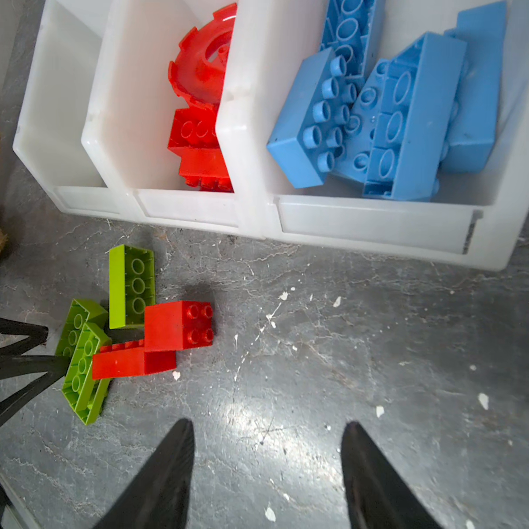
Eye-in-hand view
Please, the length of the red lego near (179, 322)? In cm, please. A rough figure will do. Write numbers in words. -> Five centimetres.
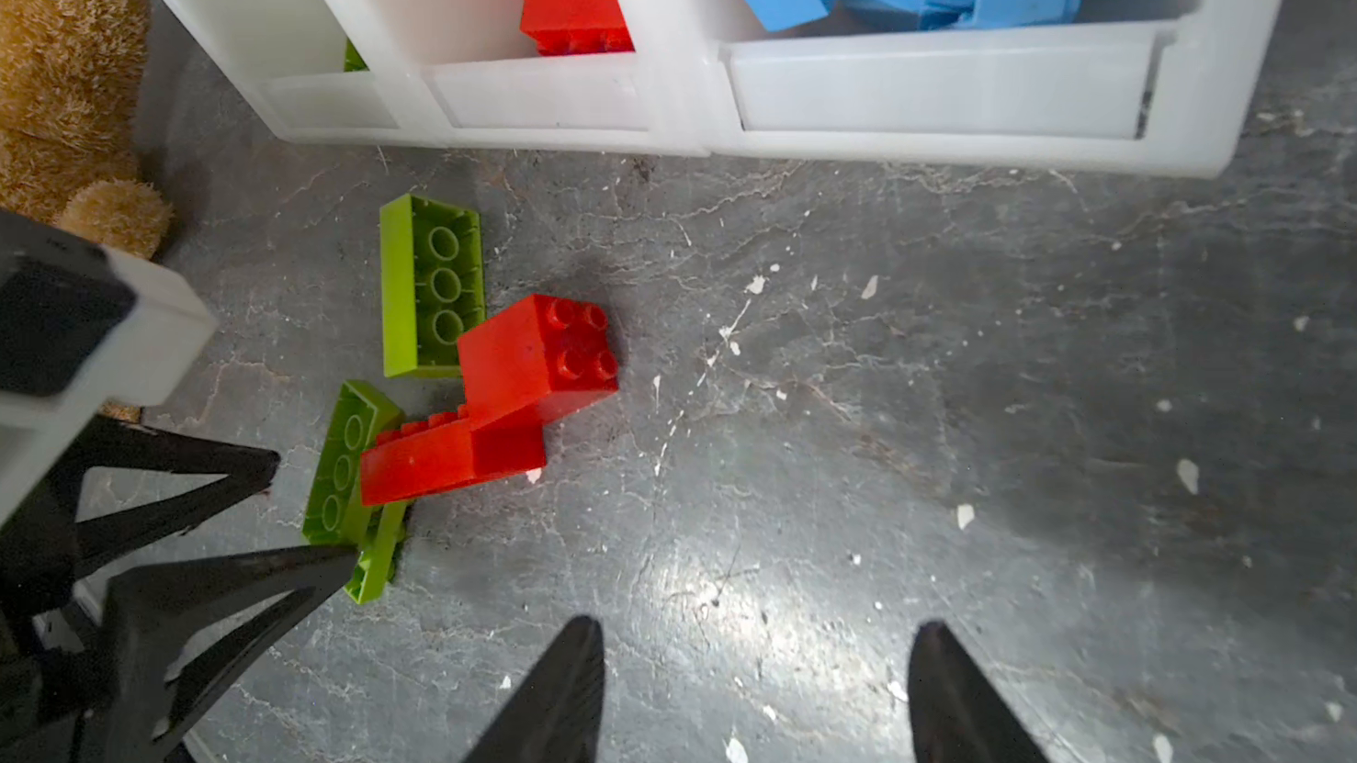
Please, the length of the green lego near (431, 246)? In cm, please. A rough figure will do. Write numbers in words. -> Seven centimetres.
